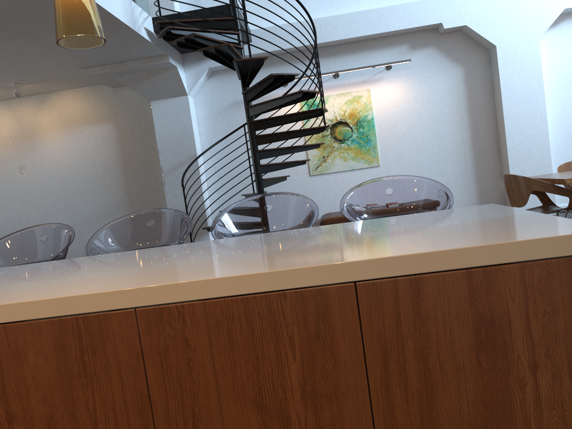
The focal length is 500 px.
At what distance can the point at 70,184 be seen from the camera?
820cm

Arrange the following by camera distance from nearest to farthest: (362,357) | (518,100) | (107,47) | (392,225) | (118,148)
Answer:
1. (362,357)
2. (392,225)
3. (107,47)
4. (518,100)
5. (118,148)

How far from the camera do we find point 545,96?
7.44 m

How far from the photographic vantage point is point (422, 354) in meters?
1.21

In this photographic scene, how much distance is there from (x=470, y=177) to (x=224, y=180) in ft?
12.6

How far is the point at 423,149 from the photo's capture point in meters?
7.66

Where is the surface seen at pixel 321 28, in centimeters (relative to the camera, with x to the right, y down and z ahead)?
(53, -275, 735)

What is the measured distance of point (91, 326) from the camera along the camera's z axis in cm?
128

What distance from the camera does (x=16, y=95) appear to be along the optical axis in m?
7.24

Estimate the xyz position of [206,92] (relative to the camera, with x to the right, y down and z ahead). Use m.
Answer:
(-1.27, -1.94, 7.88)

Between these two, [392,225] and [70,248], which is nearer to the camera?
[392,225]

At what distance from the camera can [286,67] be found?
25.4ft

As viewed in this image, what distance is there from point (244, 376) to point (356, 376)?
280 mm

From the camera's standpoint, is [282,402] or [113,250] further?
[113,250]

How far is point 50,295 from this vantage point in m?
1.32

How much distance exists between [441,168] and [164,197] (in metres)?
4.42

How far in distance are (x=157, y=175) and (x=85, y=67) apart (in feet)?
6.44

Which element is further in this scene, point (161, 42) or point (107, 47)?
point (161, 42)

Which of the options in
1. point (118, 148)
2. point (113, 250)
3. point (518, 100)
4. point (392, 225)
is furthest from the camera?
point (118, 148)

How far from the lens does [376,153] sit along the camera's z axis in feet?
25.3

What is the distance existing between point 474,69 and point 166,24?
4.55 meters

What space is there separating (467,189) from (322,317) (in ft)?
23.0

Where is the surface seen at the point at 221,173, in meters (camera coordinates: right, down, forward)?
(-1.03, -0.67, 7.97)
